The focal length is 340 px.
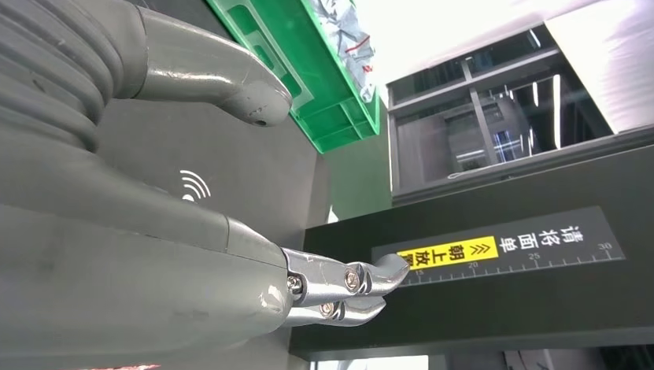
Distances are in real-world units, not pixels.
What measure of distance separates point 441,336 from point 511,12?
3187mm

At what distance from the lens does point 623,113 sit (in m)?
2.083

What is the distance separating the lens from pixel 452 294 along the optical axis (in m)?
0.260

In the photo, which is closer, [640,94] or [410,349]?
[410,349]

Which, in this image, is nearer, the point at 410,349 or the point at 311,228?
the point at 410,349

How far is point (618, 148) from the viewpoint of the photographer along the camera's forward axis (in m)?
2.024

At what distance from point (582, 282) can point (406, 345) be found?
0.128 meters

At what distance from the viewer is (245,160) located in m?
0.321

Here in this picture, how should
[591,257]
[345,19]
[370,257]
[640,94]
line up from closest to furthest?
1. [591,257]
2. [370,257]
3. [345,19]
4. [640,94]

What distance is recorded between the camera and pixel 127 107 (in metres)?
0.225

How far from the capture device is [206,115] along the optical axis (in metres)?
0.292

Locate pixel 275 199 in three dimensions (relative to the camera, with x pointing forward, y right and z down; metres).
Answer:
(0.346, -0.052, 0.015)

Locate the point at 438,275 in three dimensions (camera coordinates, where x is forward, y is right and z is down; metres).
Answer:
(0.275, 0.091, 0.074)

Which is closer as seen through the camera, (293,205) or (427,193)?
(293,205)

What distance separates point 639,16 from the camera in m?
2.374

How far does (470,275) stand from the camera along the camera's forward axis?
0.860 feet

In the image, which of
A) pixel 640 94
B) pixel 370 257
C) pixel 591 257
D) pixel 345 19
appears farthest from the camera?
pixel 640 94

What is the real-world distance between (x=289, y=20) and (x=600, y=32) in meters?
3.057

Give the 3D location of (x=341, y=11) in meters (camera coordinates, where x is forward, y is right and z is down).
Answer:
(0.451, 0.019, -0.230)

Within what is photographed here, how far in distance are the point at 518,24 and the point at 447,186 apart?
1495 mm

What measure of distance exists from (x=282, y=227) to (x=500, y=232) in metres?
0.197

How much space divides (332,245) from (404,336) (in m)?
0.117

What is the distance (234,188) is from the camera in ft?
0.971
